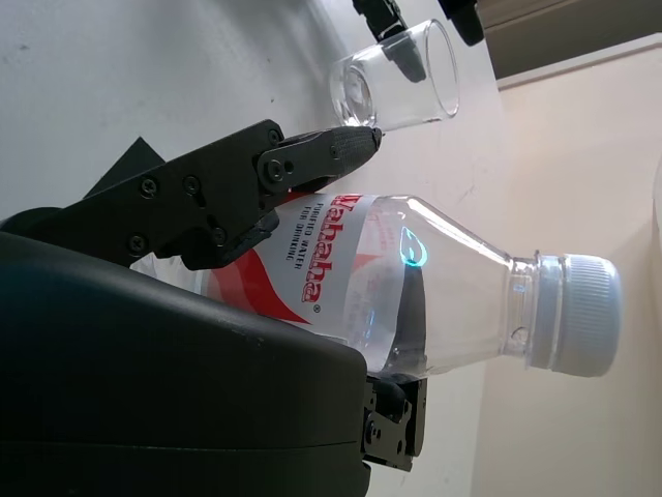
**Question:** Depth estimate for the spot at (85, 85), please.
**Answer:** 16.5 cm

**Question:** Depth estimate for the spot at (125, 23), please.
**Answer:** 18.1 cm

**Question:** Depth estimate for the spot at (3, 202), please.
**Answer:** 14.1 cm

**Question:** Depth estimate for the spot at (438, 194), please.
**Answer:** 48.4 cm

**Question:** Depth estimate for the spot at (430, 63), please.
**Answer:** 28.5 cm

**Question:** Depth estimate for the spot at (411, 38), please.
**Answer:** 27.8 cm

